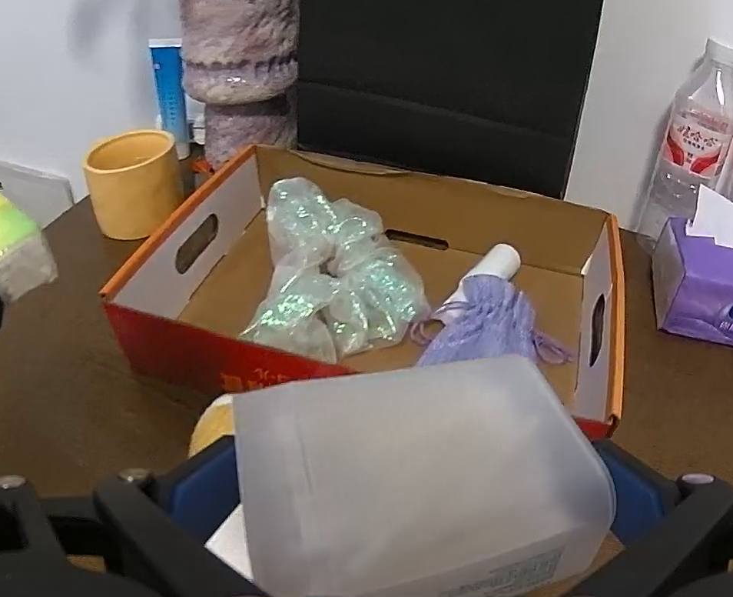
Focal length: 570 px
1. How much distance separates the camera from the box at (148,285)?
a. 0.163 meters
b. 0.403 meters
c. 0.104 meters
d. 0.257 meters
b
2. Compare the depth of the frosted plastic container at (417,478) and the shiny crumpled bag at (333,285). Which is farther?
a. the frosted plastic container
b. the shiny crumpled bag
b
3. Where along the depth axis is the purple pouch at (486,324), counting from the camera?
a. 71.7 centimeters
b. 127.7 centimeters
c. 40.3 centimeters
c
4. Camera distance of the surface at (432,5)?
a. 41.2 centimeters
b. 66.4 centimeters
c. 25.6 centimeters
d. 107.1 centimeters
a
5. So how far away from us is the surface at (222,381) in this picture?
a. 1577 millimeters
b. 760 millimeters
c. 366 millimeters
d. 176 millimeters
c
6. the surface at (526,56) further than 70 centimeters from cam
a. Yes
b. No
b
